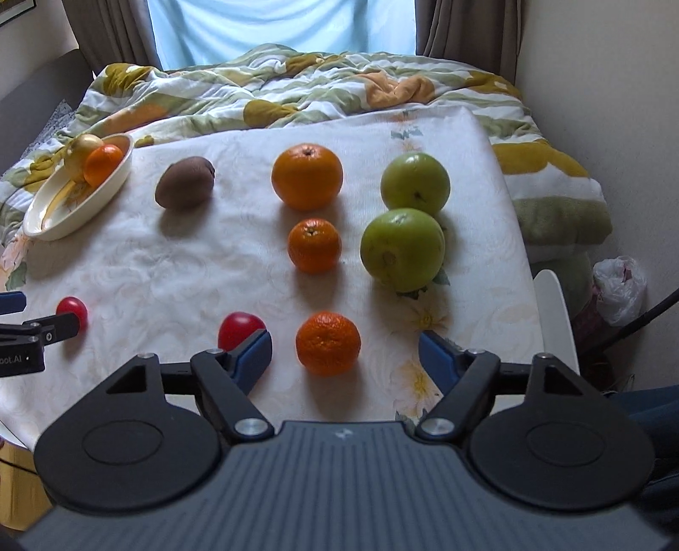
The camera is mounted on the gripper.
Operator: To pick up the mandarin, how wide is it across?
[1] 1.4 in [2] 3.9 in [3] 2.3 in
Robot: 1
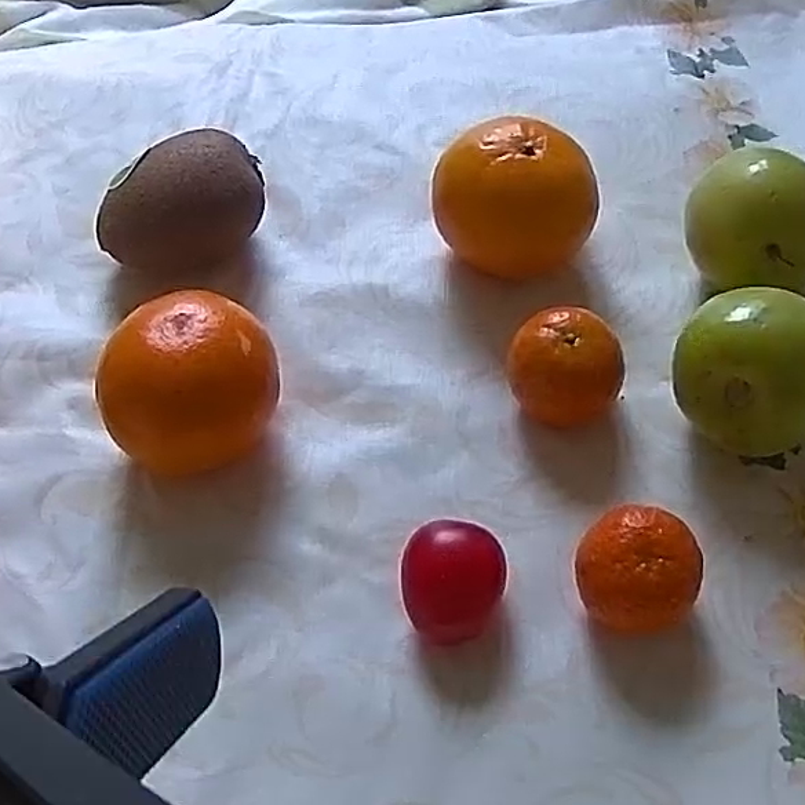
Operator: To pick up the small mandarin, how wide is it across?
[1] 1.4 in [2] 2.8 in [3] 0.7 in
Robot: 1
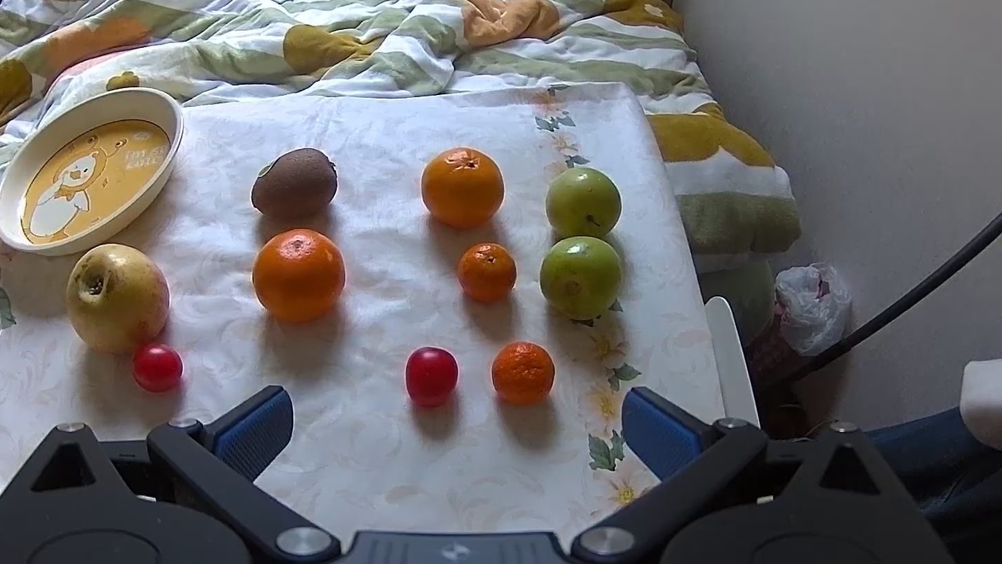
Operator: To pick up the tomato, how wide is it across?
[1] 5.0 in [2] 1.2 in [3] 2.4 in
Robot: 2
